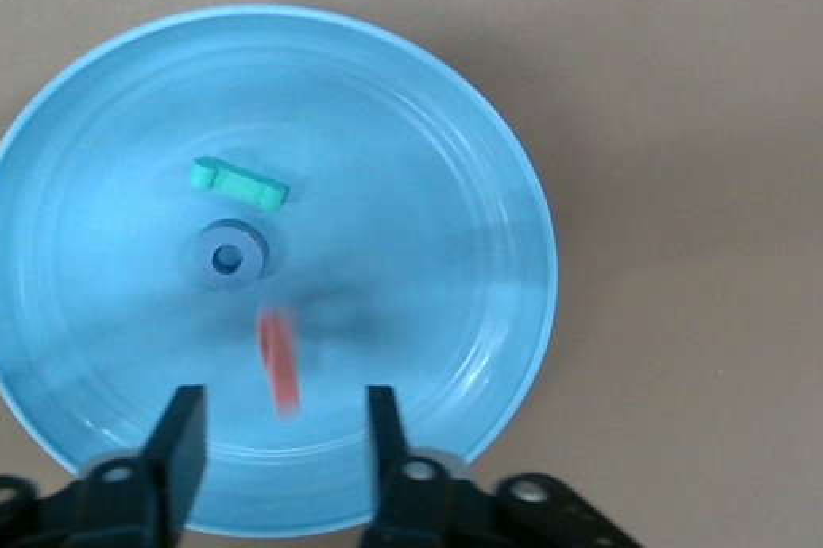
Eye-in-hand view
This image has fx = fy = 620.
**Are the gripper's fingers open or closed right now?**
They're open.

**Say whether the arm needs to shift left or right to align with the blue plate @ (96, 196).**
Left

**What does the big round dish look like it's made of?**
It seems to be made of smooth, shiny plastic.

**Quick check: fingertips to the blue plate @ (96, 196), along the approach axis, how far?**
5.3 cm

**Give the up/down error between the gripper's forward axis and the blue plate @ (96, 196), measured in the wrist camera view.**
5.4 cm up

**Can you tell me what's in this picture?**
A black two-fingered gripper is over the edge of a round blue plate holding a green piece, a blue ring-shaped piece and a blurry red piece, all on a plain brownish-grey surface.

